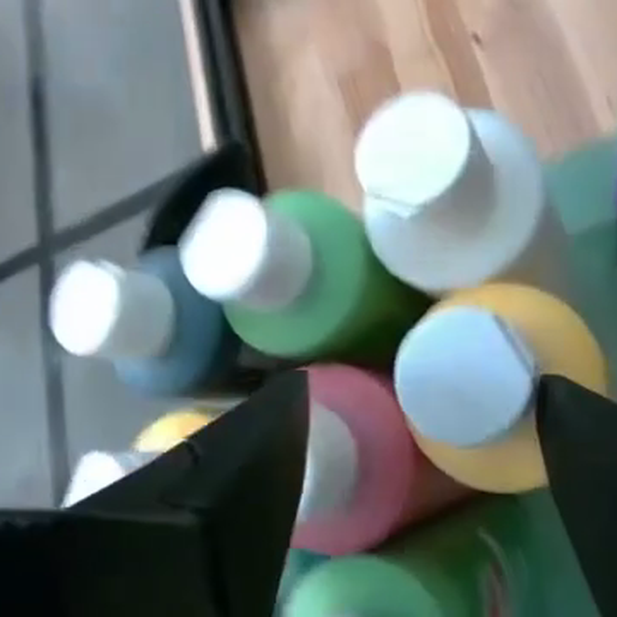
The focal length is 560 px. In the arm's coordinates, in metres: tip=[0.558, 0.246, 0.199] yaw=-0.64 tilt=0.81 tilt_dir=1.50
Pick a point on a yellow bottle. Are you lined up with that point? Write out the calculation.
Yellow bottle: pixel (497, 386)
Where the gripper would land if it went straight down: (430, 412)
Offset right in the picture: about 0.013 m
Offset up in the picture: about 0.004 m
Picture right, in the arm's axes = (cos(yaw), sin(yaw)) = (cos(-0.64), sin(-0.64)) = (0.802, -0.597)
Picture up, in the arm's axes = (-sin(yaw), cos(yaw)) = (0.597, 0.802)
Move = offset right * picture right + offset up * picture up = 0.013 * (0.802, -0.597) + 0.004 * (0.597, 0.802) = (0.013, -0.005) m
Target = tip + move = (0.558, 0.246) + (0.013, -0.005) = (0.571, 0.241) m
Length of the move = sqrt(0.013^2 + (-0.005)^2) = 0.014 m
Lined up (within 0.02 m)? 0.014 < 0.02, so yes
